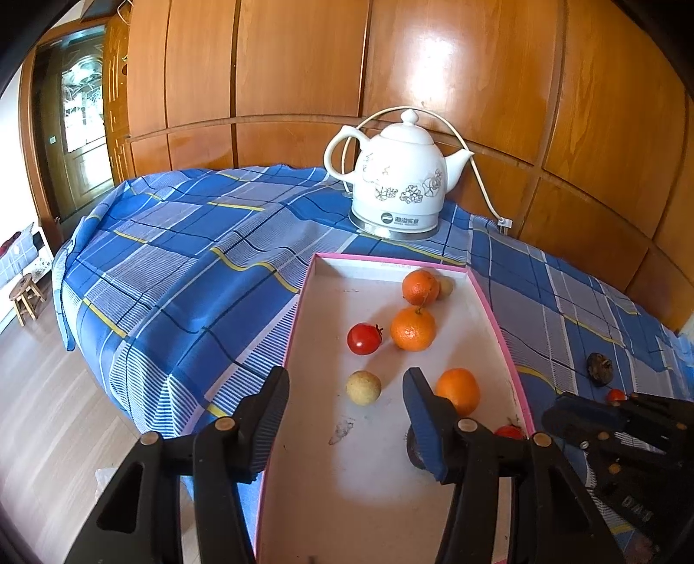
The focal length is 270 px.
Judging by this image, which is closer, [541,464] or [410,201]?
[541,464]

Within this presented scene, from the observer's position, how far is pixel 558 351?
24.8cm

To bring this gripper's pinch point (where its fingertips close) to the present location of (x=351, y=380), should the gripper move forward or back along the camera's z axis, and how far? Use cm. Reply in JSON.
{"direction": "forward", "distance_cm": 5.5}

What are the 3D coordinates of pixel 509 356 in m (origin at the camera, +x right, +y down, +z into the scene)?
(0.145, 0.048, 0.200)

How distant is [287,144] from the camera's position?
578 millimetres

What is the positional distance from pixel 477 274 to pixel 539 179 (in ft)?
1.000

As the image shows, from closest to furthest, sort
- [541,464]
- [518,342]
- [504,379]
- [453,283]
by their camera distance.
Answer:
[541,464]
[504,379]
[518,342]
[453,283]

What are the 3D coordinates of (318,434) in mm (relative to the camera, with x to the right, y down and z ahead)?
(-19, 94, 172)

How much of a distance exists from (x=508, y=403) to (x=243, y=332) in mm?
242

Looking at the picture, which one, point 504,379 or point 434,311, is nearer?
point 504,379

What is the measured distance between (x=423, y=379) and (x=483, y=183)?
51.2 centimetres

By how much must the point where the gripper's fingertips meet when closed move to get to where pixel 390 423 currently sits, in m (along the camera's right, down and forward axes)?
(0.034, 0.055, 0.052)

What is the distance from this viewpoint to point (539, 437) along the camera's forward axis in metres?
0.060

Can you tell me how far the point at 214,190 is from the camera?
529 mm

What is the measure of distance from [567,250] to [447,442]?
0.619 m

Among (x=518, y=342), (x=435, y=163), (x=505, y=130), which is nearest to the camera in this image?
(x=518, y=342)

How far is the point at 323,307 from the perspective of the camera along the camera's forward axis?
0.880ft

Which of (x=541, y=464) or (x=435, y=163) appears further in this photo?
(x=435, y=163)

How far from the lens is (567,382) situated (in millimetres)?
214

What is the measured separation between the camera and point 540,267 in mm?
390

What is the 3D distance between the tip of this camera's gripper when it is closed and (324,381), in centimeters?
8.2

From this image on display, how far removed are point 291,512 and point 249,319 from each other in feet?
0.564

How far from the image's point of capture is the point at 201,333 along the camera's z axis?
20.2 centimetres

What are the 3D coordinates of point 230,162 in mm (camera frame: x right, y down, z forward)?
(-344, -420, 670)

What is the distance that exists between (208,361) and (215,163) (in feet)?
2.481

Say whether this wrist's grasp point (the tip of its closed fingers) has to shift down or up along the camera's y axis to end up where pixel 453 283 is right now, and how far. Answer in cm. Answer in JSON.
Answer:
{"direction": "up", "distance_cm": 5.7}

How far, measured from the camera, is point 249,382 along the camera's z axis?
0.660 feet
